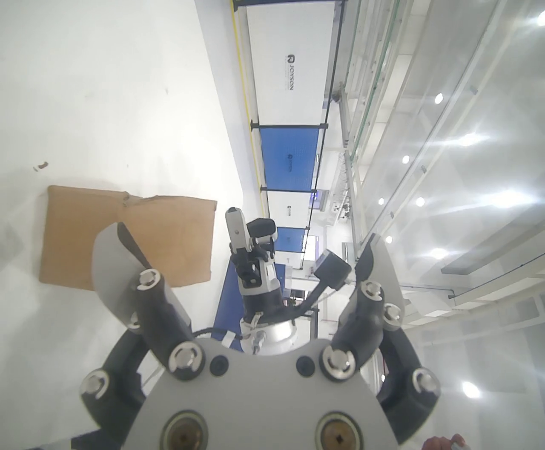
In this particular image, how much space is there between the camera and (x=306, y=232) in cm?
566.8

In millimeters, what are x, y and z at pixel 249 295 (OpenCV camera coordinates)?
(-20, 93, 268)

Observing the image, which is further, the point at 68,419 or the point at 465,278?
the point at 465,278

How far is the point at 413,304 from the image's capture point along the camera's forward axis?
602.3cm

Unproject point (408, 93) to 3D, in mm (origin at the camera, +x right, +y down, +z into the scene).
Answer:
(3495, -3186, 4711)

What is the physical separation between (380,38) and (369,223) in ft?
17.241

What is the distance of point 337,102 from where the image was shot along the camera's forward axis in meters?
5.732

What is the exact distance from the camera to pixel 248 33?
7.748 ft

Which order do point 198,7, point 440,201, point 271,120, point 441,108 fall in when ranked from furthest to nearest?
point 440,201
point 441,108
point 271,120
point 198,7

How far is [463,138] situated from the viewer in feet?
12.866

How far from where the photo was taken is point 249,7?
213.2 centimetres

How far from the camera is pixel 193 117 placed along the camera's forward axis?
374 mm

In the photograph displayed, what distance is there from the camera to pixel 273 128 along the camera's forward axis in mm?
3272

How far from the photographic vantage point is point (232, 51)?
228.0 centimetres

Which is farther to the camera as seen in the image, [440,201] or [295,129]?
[440,201]

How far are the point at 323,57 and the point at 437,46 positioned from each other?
346.7cm

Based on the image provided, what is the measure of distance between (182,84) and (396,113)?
6730 millimetres

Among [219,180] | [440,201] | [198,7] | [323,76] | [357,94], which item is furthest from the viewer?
[357,94]

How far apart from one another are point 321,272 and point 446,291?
7861 mm

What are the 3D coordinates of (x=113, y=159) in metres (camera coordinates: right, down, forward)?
(-0.165, -0.072, 0.216)

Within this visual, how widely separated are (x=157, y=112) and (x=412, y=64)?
253.38 inches

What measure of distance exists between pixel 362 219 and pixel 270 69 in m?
6.106

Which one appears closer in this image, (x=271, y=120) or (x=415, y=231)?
(x=271, y=120)
